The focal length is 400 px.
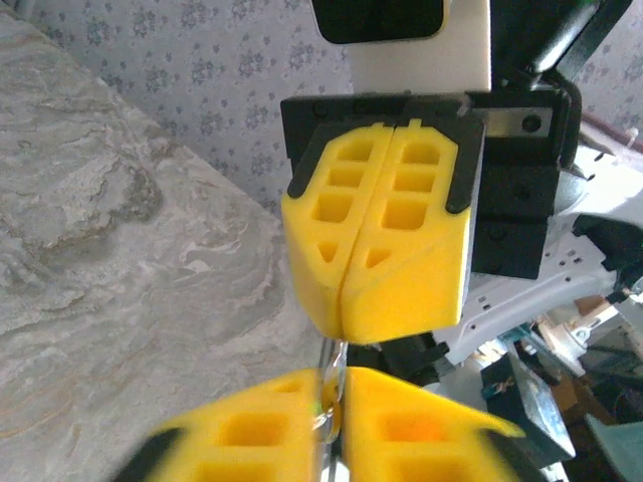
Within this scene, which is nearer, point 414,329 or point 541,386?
point 414,329

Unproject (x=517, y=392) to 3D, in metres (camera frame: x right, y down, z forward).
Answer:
(0.337, 0.256, 0.663)

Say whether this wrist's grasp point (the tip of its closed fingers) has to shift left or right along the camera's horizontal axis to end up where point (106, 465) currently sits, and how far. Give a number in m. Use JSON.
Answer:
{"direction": "left", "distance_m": 0.162}

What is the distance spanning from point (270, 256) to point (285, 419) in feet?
1.827

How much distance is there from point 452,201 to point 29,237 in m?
0.418

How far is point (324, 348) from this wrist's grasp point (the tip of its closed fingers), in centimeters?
47.6

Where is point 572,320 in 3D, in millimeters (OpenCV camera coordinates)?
(692, 218, 1068)

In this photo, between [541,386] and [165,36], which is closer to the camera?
[165,36]

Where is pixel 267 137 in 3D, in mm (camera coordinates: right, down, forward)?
(-90, -181, 686)

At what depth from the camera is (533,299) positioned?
40.2 centimetres

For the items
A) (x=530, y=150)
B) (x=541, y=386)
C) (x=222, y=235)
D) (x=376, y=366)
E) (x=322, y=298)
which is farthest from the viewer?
(x=541, y=386)

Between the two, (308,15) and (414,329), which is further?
(308,15)

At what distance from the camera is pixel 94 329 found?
13.99 inches

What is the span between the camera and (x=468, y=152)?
0.331 feet

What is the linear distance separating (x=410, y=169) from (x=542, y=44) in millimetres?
128

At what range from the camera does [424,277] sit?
0.087 m

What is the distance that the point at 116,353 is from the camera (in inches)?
13.91

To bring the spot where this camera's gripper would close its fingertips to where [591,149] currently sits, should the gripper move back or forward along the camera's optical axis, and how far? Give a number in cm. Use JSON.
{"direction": "forward", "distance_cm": 18.5}

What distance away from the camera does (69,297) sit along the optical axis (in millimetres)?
360

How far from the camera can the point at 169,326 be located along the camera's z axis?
16.19 inches

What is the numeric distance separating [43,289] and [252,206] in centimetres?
38.0

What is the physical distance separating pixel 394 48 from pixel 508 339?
966 millimetres

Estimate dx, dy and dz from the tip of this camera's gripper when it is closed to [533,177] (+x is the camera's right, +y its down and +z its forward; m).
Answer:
(0.073, -0.057, 0.044)

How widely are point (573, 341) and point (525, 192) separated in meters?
1.148

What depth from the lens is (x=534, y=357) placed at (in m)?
1.087

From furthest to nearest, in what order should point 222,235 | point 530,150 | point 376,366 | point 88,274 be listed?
point 222,235 > point 376,366 > point 88,274 > point 530,150

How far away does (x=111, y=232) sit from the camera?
44.2 centimetres
